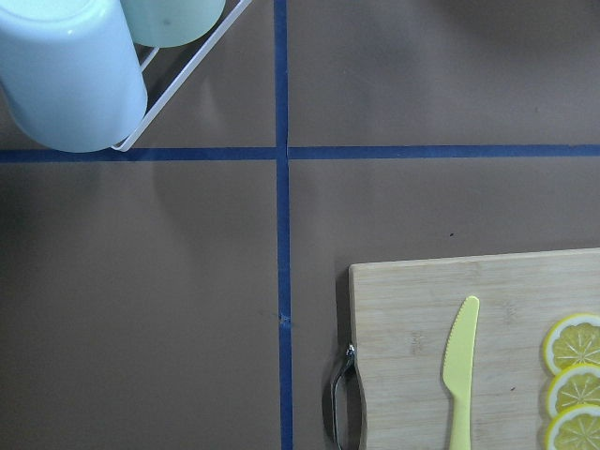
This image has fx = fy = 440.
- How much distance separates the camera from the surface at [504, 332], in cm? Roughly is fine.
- 35 cm
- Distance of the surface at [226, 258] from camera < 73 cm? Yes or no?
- yes
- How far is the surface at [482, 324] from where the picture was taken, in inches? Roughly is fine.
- 14 in
